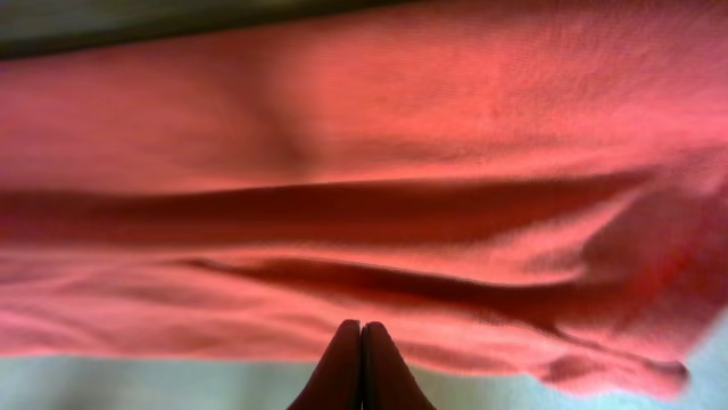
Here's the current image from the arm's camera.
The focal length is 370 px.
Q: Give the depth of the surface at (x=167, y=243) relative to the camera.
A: 146 millimeters
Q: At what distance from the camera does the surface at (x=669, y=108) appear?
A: 90 millimeters
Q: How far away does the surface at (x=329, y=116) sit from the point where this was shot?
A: 108 millimeters
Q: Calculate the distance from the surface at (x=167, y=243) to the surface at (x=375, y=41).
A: 112 millimeters
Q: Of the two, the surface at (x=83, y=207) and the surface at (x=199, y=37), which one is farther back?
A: the surface at (x=83, y=207)
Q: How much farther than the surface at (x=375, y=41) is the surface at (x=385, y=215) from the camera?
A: 38 millimeters
